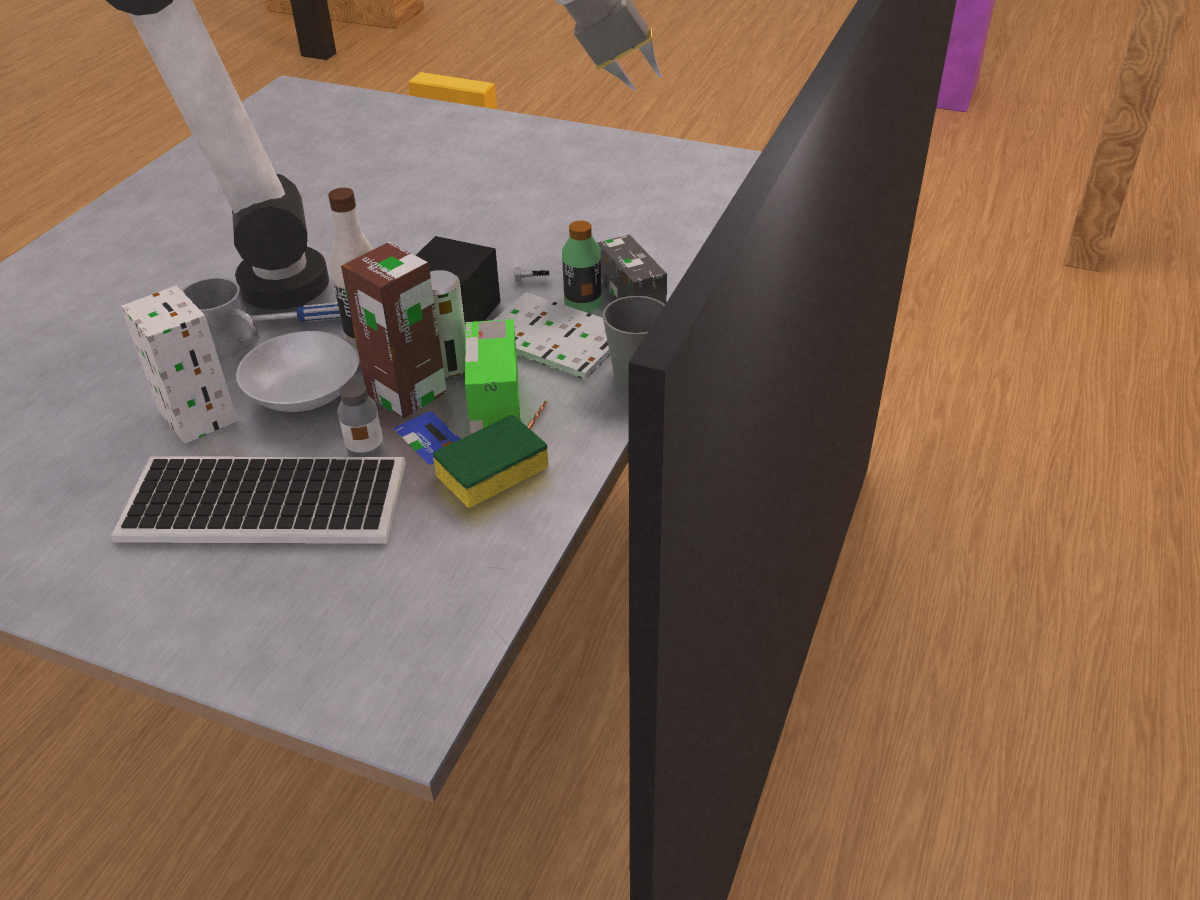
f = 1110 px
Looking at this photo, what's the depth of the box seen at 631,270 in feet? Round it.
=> From the viewpoint of this photo, the box seen at 631,270 is 5 ft away.
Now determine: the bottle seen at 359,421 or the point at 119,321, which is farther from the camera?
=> Between the bottle seen at 359,421 and the point at 119,321, the greater distance from the camera belongs to the point at 119,321.
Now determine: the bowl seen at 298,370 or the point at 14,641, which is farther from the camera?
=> Checking the bowl seen at 298,370 against the point at 14,641, the farther from the camera turns out to be the bowl seen at 298,370.
